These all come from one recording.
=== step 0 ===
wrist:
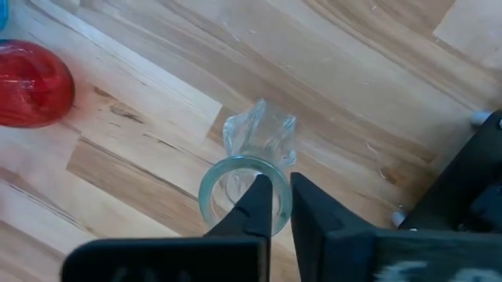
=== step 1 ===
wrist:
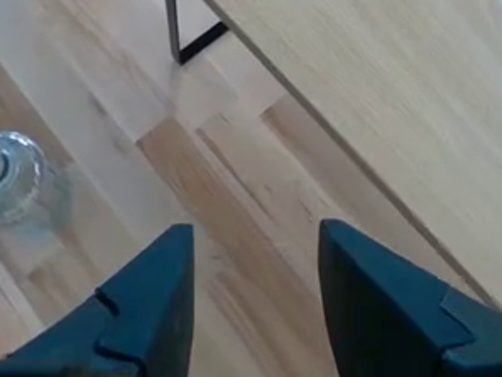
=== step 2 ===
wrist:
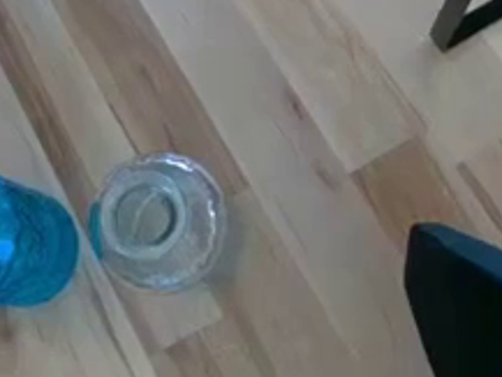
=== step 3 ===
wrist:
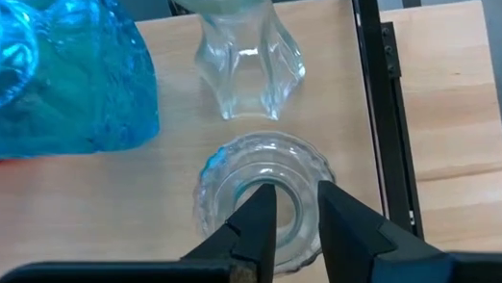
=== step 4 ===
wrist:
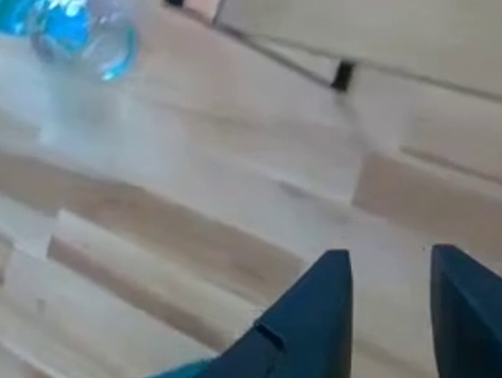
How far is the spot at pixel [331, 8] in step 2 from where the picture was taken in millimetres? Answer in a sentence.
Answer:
The camera is 401 mm from the spot at pixel [331, 8] in step 2.
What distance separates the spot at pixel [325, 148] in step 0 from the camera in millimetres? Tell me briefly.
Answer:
Depth: 221 mm.
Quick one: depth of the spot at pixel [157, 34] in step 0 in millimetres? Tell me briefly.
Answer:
210 mm, roughly.
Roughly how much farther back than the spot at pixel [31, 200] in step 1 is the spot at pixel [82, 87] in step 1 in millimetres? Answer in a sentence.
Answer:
The spot at pixel [82, 87] in step 1 is farther by 98 mm.
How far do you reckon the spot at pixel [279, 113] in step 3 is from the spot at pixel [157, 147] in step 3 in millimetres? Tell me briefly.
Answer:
Somewhere around 82 mm.
